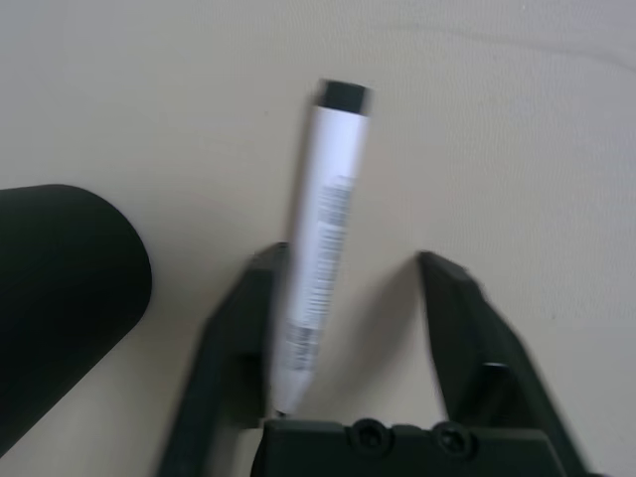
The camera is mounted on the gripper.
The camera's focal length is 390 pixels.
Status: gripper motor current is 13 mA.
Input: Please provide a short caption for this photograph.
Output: White marker between gripper fingers
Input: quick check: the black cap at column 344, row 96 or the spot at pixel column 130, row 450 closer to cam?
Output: The black cap at column 344, row 96
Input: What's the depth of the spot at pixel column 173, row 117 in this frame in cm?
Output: Approx. 12.6 centimetres
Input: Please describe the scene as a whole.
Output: A dark gripper with two fingers is seen from above a pale, plain surface, with a slightly blurred white marker beside its left finger. The marker has a dark end and printed text along its body. A dark, rounded object enters the view from the left edge.
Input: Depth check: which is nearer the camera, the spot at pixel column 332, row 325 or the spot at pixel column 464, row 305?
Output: The spot at pixel column 464, row 305
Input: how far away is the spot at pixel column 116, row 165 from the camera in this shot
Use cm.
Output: Approx. 13.3 centimetres
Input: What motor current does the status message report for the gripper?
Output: 13 mA
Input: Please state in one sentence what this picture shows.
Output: The picture shows a white, pen-like marker with a dark end and printed text, lying on a pale surface near the dark fingers of a gripper.
